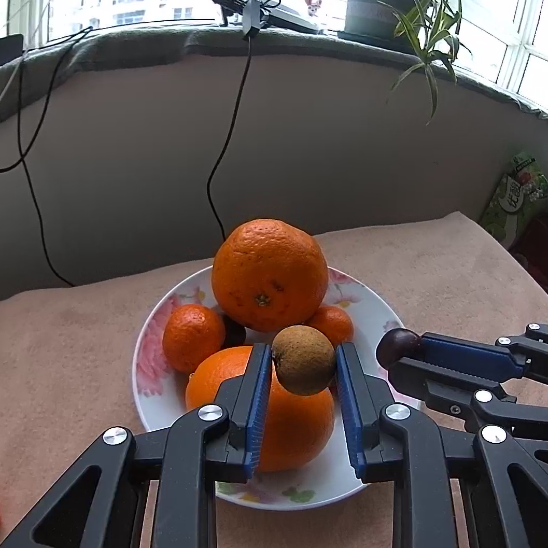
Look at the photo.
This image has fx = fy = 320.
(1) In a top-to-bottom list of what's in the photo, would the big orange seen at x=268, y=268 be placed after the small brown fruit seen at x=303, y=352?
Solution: no
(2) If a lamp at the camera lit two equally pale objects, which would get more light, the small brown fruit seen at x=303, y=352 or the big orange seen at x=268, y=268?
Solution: the small brown fruit
